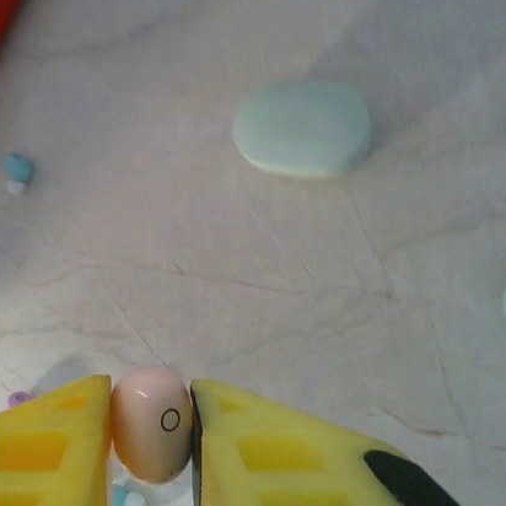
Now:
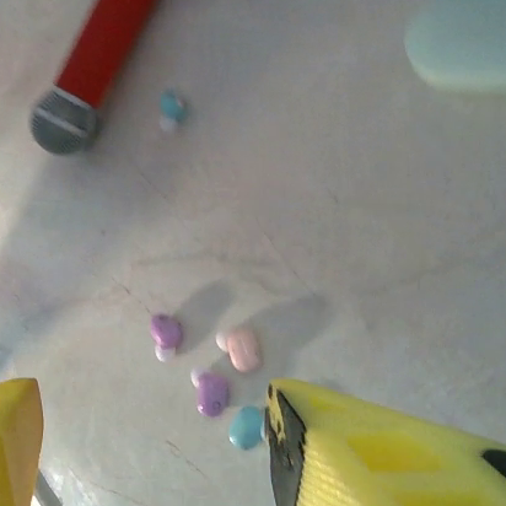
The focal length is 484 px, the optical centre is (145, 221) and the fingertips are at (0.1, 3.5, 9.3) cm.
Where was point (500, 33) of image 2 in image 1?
[308, 130]
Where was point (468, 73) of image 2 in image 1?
[285, 163]
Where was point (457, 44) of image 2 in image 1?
[275, 137]
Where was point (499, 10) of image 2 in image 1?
[306, 109]
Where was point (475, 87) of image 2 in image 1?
[292, 174]
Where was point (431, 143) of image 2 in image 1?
[260, 220]
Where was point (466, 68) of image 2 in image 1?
[283, 159]
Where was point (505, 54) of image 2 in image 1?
[313, 150]
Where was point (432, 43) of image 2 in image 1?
[256, 133]
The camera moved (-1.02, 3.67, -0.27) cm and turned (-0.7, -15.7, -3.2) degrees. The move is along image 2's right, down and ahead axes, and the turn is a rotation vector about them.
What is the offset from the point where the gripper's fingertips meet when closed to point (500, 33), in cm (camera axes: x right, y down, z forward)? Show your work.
Match in image 1: (308, 130)
Lens distortion: small
Without the rotation = (308, 130) rotated by (0.7, 15.7, 3.2) degrees = (482, 125)
Disparity in y = 125 − 33 = 92 px
Pixels from centre = 125 − 221 = -96 px
Depth = (focal length × move down − pixels from centre × move ahead) ÷ disparity = (484 × 3.67 − (-96) × (-0.27)) ÷ 92 = (1776.28 − 25.92) ÷ 92 = 1750.36 ÷ 92 = 19.0 cm
Right of the camera ≈ 14.1 cm
Down from the camera ≈ -7.5 cm
From the fingertips = (right, down, depth) − fingertips = (14.1, -7.5, 19.0) − (0.1, 3.5, 9.3) = (14.0, -11.0, 9.7) cm
Would the fingertips close on that exact spot? no
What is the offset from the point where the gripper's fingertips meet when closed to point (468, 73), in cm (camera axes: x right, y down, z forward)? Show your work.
Match in image 1: (285, 163)
Lens distortion: small
Without the rotation = (285, 163) rotated by (0.7, 15.7, 3.2) degrees = (450, 162)
Disparity in y = 162 − 73 = 89 px
Pixels from centre = 162 − 221 = -59 px
Depth = (focal length × move down − pixels from centre × move ahead) ÷ disparity = (484 × 3.67 − (-59) × (-0.27)) ÷ 89 = (1776.28 − 15.93) ÷ 89 = 1760.35 ÷ 89 = 19.8 cm
Right of the camera ≈ 13.4 cm
Down from the camera ≈ -6.2 cm
From the fingertips = (right, down, depth) − fingertips = (13.4, -6.2, 19.8) − (0.1, 3.5, 9.3) = (13.3, -9.7, 10.5) cm
Would the fingertips close on that exact spot? no
